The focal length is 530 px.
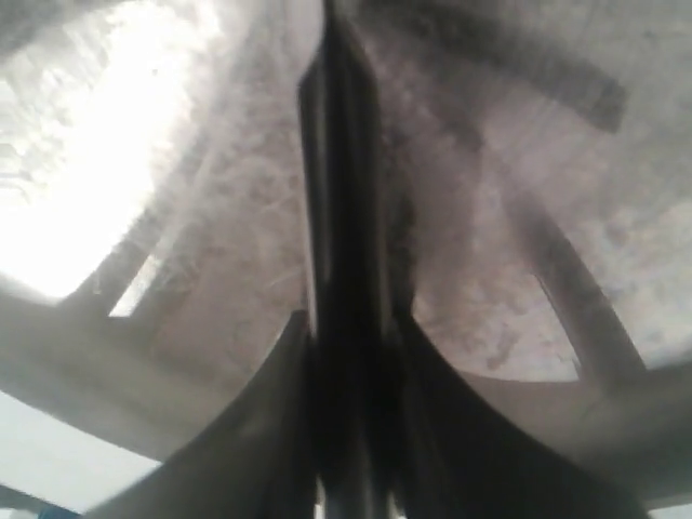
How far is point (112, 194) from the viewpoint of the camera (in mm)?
114

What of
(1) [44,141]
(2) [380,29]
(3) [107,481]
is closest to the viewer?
(2) [380,29]

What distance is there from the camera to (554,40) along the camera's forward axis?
0.083 metres

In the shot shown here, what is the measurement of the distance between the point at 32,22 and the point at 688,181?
118 millimetres

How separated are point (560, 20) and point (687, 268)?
53mm

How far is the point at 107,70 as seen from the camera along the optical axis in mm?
99

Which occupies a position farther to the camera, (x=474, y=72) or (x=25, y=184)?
(x=25, y=184)

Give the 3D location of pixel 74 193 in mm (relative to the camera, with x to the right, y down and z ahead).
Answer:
(-58, -9, 115)

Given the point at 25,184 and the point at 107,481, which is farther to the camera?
the point at 107,481

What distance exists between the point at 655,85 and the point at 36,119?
0.370ft

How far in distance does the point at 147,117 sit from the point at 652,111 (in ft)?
0.286

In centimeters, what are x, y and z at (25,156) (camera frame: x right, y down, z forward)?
(-6.8, -1.7, 11.4)

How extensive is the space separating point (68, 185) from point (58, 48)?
29 millimetres

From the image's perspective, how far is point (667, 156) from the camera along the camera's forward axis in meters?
0.089

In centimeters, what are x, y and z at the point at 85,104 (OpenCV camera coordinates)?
(-4.9, -2.5, 10.2)

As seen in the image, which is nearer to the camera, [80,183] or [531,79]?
[531,79]

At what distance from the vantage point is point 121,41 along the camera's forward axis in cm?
9.5

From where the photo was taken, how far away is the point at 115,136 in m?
0.104

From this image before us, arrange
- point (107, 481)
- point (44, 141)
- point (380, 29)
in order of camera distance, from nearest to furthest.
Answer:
point (380, 29) → point (44, 141) → point (107, 481)

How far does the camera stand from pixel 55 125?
10.6cm

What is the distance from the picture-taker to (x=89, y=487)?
0.619ft

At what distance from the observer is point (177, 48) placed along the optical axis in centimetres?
9.1
